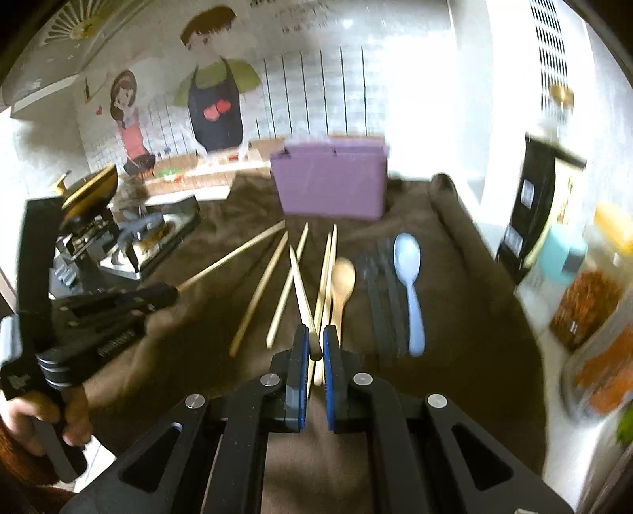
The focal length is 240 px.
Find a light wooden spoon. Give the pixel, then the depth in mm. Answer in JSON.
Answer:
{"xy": [341, 288], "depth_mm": 265}

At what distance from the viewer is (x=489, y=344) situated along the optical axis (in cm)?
17.4

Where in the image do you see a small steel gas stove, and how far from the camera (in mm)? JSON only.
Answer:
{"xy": [129, 240], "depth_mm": 326}

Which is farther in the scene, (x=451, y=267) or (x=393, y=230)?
(x=393, y=230)

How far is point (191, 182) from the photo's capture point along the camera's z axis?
61.1 cm

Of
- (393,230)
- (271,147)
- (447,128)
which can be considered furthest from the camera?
(271,147)

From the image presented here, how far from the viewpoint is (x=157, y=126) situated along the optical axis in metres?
0.520

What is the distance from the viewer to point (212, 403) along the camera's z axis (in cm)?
6.2

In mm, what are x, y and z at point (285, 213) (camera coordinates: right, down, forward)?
(-51, -96, 415)

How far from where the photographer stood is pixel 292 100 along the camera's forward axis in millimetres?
423

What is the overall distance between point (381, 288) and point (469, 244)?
0.126 m

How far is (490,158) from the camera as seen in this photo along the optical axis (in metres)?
0.233

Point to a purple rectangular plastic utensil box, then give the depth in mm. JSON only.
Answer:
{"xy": [330, 181], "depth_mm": 351}

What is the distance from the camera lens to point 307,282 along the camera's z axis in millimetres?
281

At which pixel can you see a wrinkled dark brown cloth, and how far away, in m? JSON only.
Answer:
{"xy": [455, 277], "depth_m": 0.257}

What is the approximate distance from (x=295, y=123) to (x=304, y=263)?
0.341m

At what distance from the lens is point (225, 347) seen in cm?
22.2

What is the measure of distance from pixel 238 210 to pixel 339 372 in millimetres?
410

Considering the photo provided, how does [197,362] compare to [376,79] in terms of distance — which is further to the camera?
[376,79]

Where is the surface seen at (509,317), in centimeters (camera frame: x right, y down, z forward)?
(18.2, 4.6, 17.0)

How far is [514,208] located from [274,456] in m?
0.358

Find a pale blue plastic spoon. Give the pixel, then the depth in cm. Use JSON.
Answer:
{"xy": [408, 288], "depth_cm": 25.3}
